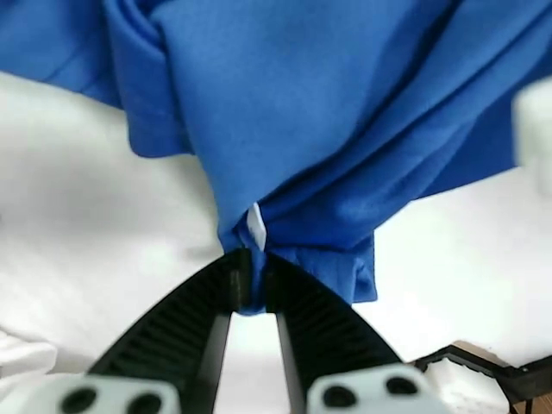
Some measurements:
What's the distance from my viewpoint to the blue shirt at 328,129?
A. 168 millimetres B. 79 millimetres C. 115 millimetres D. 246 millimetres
C.

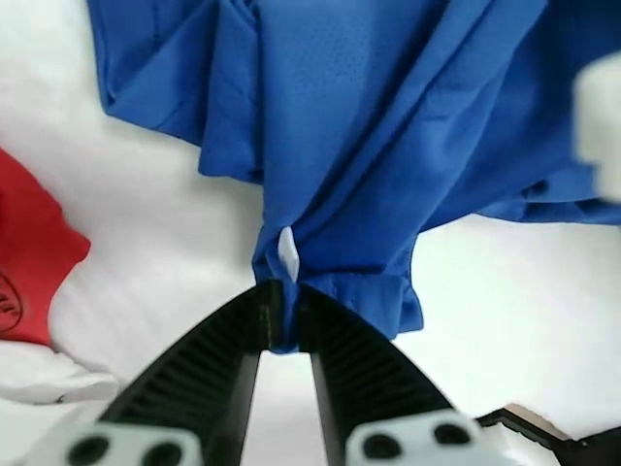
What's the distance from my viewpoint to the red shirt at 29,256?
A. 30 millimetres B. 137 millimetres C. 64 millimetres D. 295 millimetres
B.

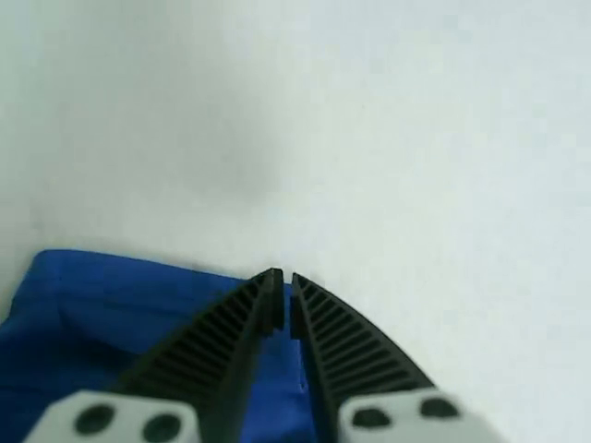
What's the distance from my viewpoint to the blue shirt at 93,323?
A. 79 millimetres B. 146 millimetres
B.

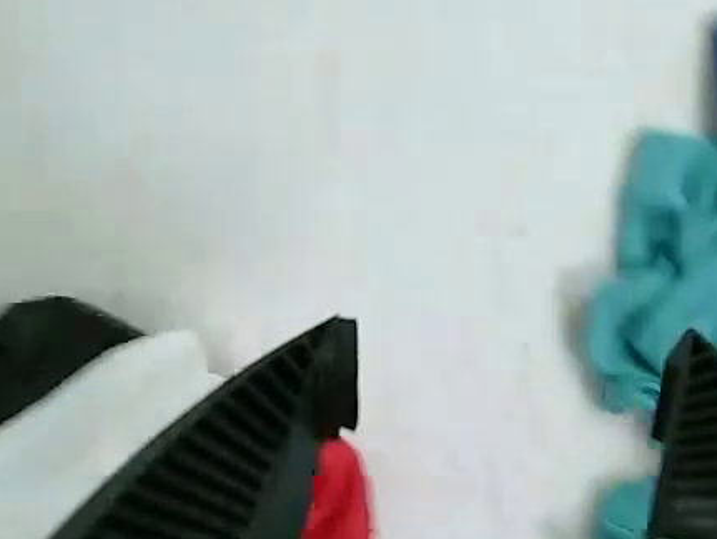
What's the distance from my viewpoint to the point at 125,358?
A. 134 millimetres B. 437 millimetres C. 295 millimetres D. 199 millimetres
C.

